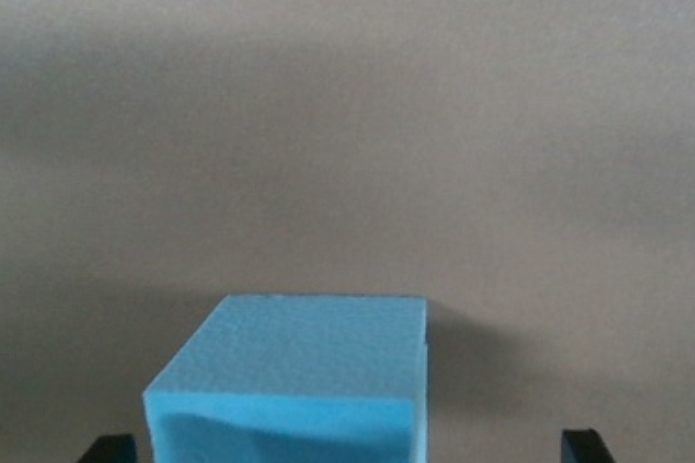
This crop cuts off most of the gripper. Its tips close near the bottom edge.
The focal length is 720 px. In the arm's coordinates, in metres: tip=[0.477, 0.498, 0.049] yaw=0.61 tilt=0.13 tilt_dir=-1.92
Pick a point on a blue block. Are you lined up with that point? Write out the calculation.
Blue block: at (288, 460)
Spot straight below the gripper: (351, 447)
Gap right in the image ≈ -0.009 m
Gap up in the image ≈ 0.008 m
Image right, in the arm's axes = (cos(yaw), sin(yaw)) = (cos(0.61), sin(0.61)) = (0.820, 0.573)
Image up, in the arm's axes = (-sin(yaw), cos(yaw)) = (-0.573, 0.820)
Move = gap right × image right + gap up × image up = -0.009 × (0.820, 0.573) + 0.008 × (-0.573, 0.820) = (-0.012, 0.001) m
Goal = tip + move = (0.477, 0.498) + (-0.012, 0.001) = (0.465, 0.499) m
Length of the move = √((-0.012)² + 0.001²) = 0.012 m
Lined up (within 0.02 m)? 0.012 < 0.02, so yes
